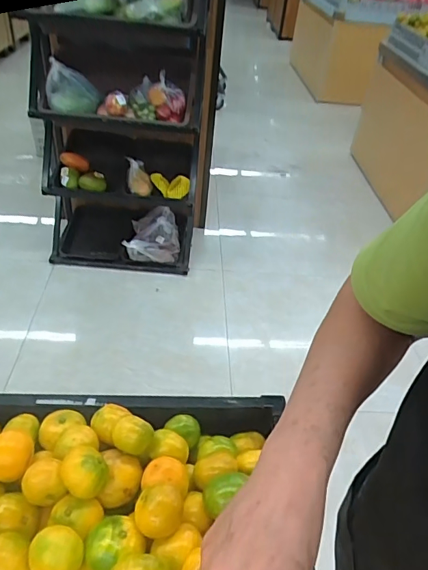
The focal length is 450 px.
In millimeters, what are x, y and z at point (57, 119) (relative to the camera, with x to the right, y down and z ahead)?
(-576, -611, 1664)

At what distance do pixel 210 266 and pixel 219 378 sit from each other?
627 millimetres

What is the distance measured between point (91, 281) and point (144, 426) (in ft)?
4.754

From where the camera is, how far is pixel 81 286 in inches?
74.30

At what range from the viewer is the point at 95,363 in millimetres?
1623

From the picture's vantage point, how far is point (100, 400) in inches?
24.78

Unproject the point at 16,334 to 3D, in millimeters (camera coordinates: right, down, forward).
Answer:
(-785, 197, 1789)

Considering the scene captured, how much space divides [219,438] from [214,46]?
1.279 metres

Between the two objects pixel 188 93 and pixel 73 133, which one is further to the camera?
pixel 73 133

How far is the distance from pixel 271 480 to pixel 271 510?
0.82 inches

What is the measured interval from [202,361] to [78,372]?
0.445 m

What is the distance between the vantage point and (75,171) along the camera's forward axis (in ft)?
5.916

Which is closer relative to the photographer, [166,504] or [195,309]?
[166,504]

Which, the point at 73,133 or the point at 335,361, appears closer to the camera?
the point at 335,361

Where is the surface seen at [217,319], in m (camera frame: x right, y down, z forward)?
(0.013, 0.150, 1.960)

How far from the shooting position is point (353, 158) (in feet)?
8.842

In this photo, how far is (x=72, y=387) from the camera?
159.3 cm

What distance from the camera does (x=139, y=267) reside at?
1.981 meters

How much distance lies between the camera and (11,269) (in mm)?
1941

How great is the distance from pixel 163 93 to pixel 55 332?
3.318 feet

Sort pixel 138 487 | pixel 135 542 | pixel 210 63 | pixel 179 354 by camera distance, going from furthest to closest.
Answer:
pixel 179 354, pixel 210 63, pixel 138 487, pixel 135 542

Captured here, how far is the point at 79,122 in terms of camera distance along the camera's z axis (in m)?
1.670

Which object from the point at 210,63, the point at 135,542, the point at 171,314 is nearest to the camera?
the point at 135,542
